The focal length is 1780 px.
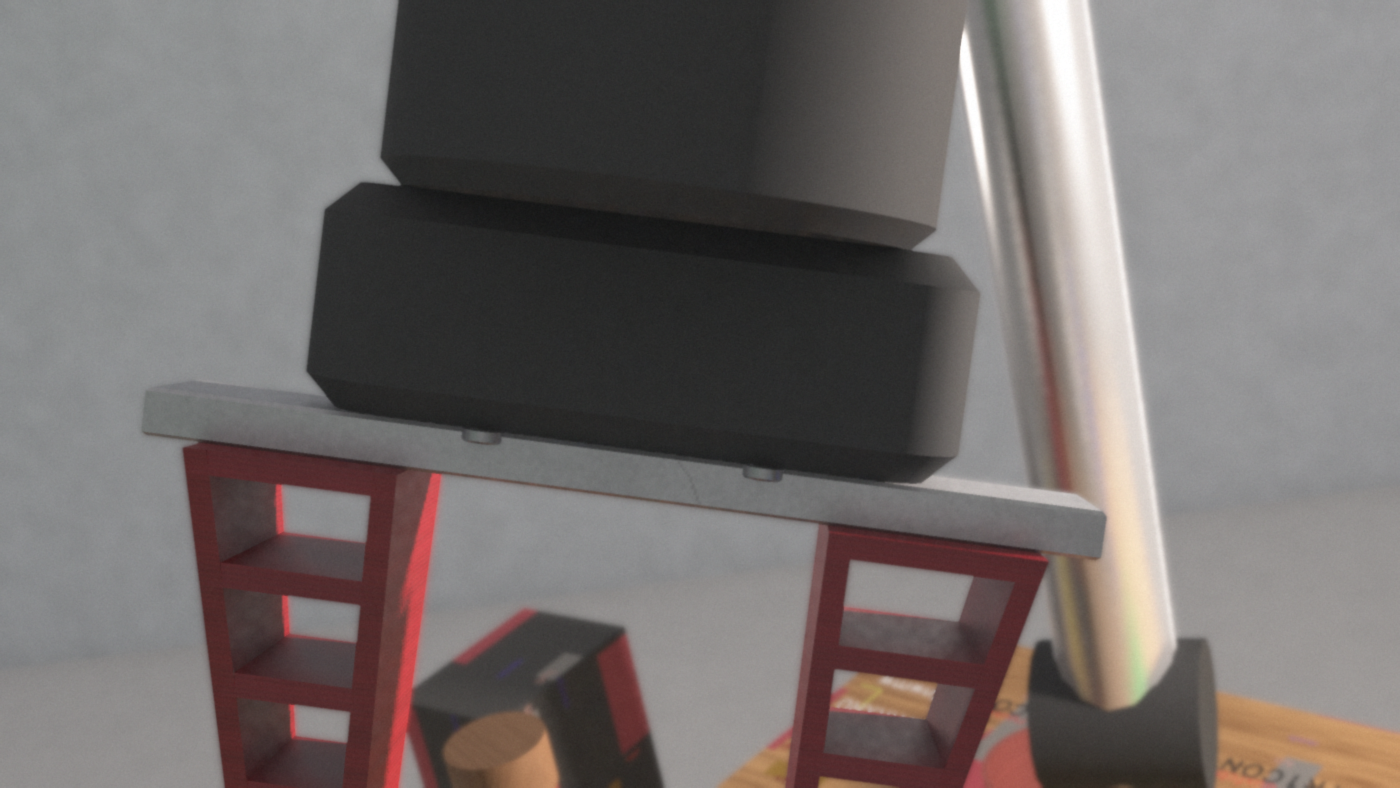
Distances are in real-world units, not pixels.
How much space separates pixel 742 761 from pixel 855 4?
2431 millimetres

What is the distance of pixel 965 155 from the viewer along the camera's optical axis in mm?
2804

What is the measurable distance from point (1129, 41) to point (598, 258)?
264.0 centimetres

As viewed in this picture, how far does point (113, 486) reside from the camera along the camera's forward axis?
3.20m

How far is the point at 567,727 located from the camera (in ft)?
2.67

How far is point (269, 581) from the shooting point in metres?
0.21

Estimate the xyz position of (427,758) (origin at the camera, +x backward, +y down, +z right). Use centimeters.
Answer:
(-82.6, 16.9, -12.6)

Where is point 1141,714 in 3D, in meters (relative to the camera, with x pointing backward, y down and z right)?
(-0.650, 0.117, 0.161)

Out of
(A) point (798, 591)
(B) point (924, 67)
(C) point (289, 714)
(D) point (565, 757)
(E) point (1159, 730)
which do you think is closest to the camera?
(B) point (924, 67)

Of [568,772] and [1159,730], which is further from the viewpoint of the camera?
[568,772]

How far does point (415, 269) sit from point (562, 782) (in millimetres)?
635

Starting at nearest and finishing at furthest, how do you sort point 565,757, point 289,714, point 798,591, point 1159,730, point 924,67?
point 924,67 → point 289,714 → point 1159,730 → point 565,757 → point 798,591

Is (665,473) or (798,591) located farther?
(798,591)

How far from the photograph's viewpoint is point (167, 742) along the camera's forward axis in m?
2.97

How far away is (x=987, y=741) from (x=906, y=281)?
2.741ft

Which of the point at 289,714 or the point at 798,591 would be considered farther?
the point at 798,591

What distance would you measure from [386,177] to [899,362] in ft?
9.17

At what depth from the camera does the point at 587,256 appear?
0.687ft

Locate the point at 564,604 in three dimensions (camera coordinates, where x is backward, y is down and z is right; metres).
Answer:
(-3.147, 0.372, -0.240)

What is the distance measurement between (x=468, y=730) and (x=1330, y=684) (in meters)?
2.14

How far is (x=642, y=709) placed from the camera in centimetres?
85.7

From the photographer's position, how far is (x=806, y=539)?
308.4 centimetres

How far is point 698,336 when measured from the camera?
0.21 m
